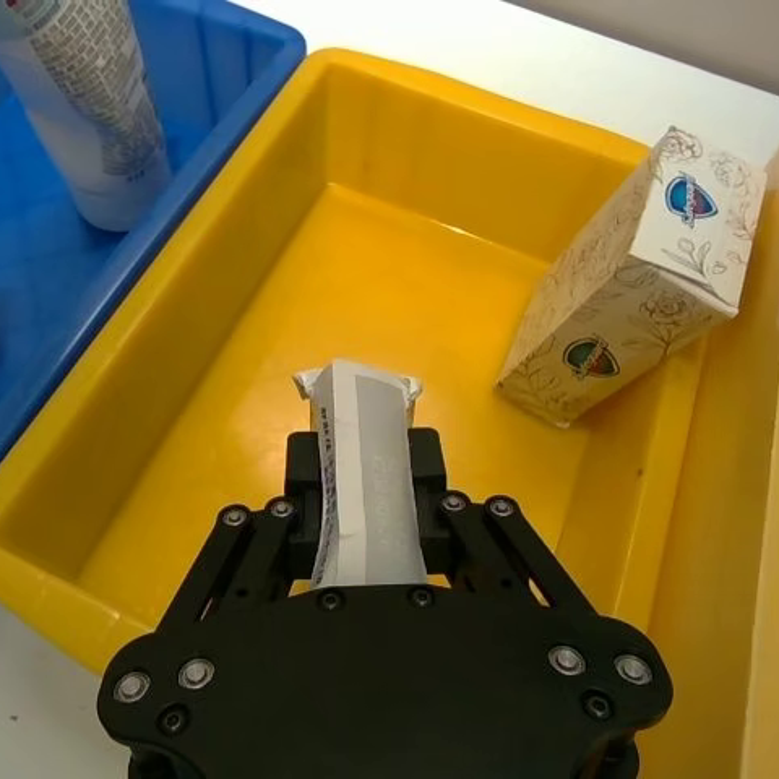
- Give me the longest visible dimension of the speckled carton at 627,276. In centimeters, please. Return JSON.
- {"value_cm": 11.1}
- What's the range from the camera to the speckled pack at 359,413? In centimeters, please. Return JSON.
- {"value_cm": 14.5}
